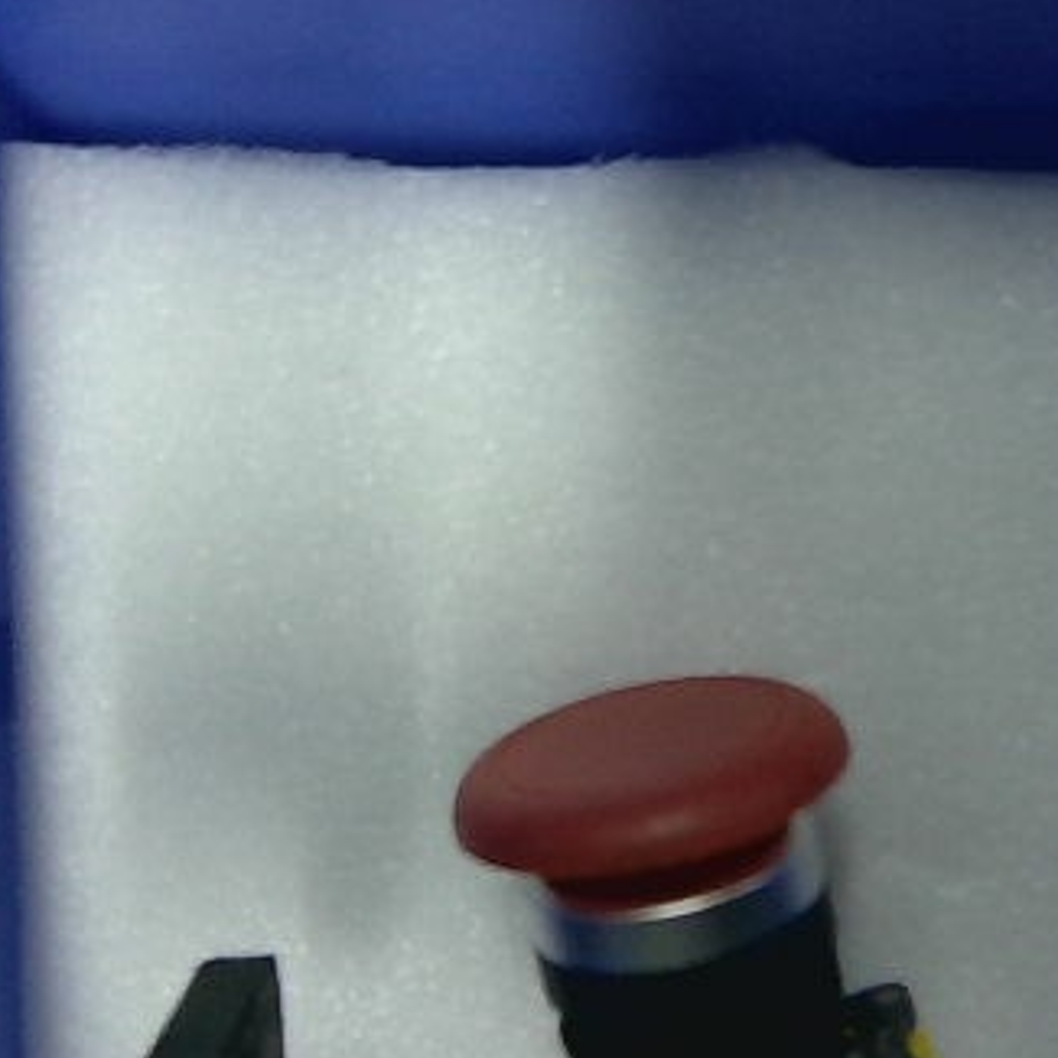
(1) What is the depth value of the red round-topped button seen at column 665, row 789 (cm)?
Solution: 15 cm
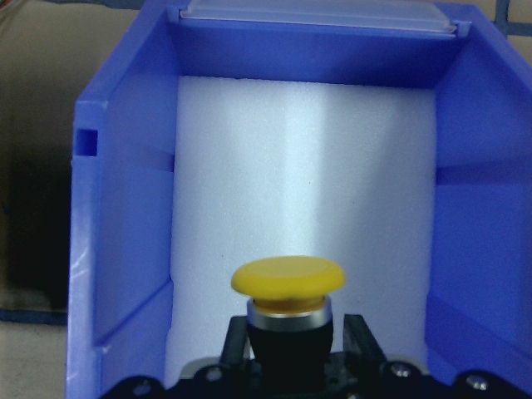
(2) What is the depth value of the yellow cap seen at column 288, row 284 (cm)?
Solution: 13 cm
